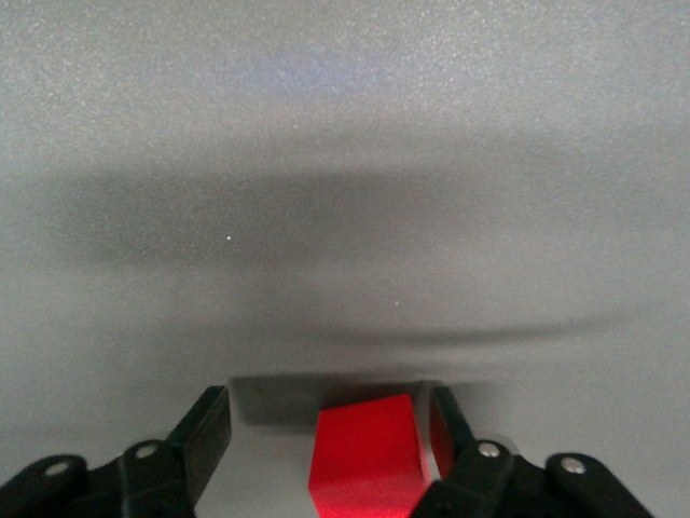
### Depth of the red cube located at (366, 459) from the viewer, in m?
It's 0.124 m away.

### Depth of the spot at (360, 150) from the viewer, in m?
It's 0.126 m away.

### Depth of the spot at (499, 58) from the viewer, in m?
It's 0.118 m away.

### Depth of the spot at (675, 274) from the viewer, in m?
It's 0.137 m away.

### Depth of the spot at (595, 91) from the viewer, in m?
It's 0.120 m away.

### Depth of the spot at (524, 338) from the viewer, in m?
It's 0.144 m away.

